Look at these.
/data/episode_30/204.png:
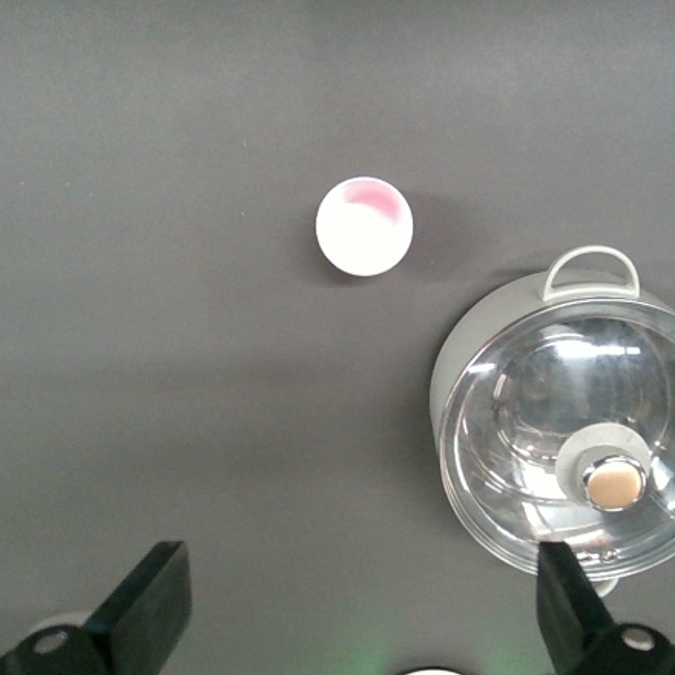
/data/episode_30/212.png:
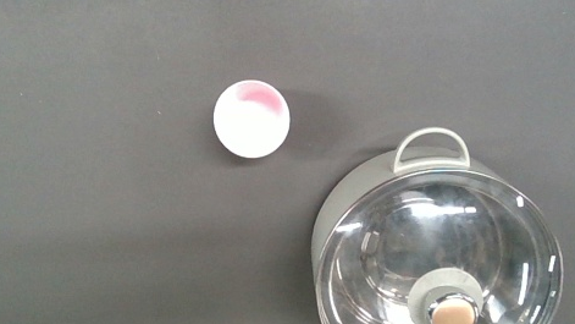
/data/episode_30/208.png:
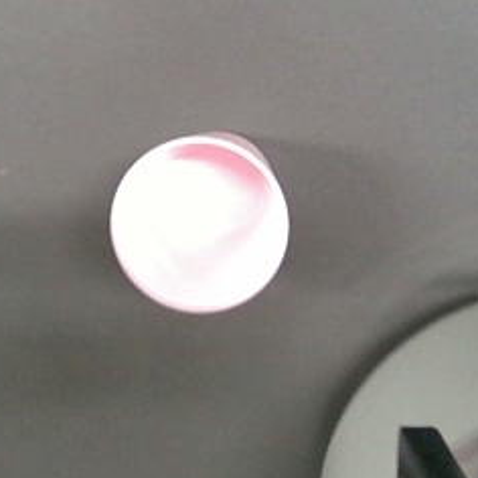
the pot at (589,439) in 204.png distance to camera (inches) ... 17
